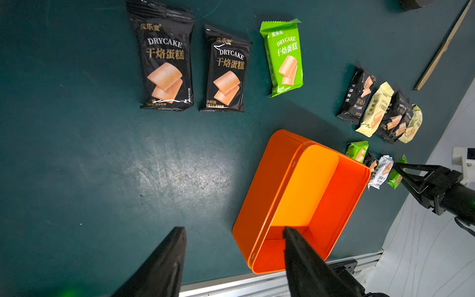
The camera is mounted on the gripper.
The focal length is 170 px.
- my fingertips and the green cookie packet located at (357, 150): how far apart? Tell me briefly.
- Approximately 321 millimetres.
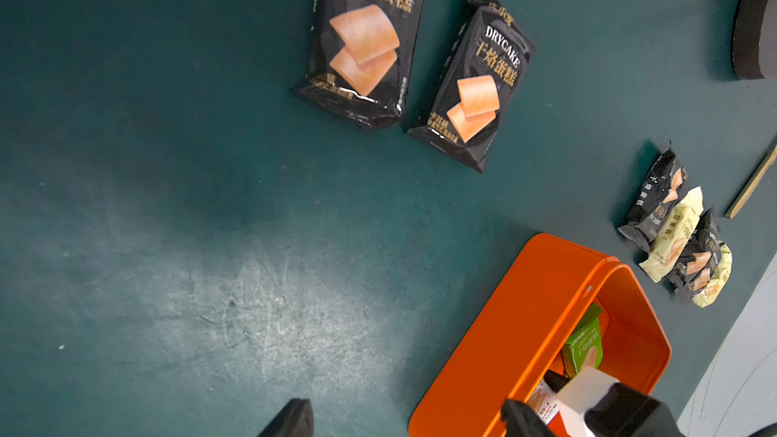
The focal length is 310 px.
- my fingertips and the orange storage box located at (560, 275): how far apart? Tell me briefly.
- Approximately 144 millimetres.
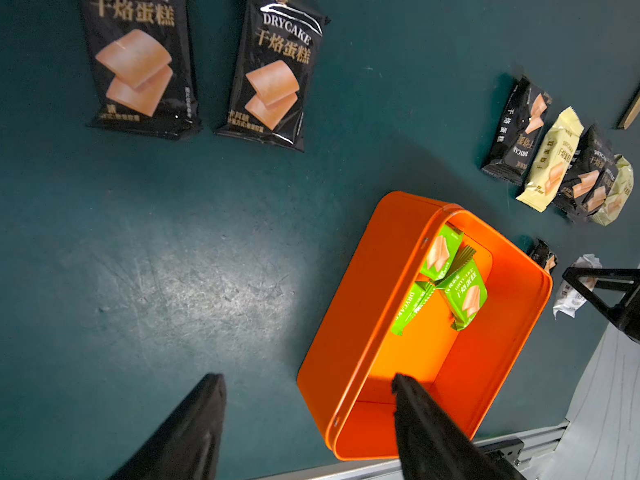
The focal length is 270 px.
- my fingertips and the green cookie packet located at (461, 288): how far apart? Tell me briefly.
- Approximately 218 millimetres.
